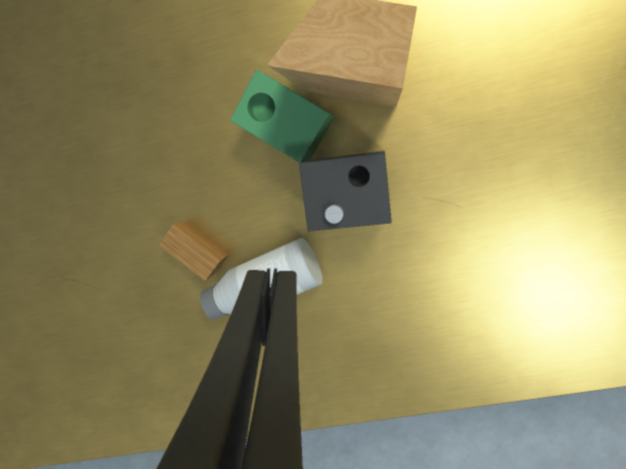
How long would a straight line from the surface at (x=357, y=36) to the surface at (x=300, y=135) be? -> 8.4cm.
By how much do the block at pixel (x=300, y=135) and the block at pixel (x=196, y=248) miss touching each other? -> 11.1cm.
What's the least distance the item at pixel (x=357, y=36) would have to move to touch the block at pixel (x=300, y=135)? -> 0.5cm.
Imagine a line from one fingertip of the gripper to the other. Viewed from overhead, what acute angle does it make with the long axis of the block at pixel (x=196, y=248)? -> 35 degrees.
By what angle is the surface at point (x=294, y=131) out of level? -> 0 degrees.
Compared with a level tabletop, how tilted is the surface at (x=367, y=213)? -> 0 degrees.
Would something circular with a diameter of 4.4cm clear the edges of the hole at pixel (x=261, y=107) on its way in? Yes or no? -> No.
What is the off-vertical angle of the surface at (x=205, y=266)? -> 90 degrees.
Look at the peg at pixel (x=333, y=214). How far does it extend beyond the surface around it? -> 0.6cm.
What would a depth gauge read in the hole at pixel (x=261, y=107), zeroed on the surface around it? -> 1.5cm.
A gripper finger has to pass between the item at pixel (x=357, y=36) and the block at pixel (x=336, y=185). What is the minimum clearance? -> 3.7cm.
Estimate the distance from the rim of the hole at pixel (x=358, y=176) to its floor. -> 1.9cm.
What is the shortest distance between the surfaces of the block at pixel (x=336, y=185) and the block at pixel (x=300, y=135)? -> 0.3cm.
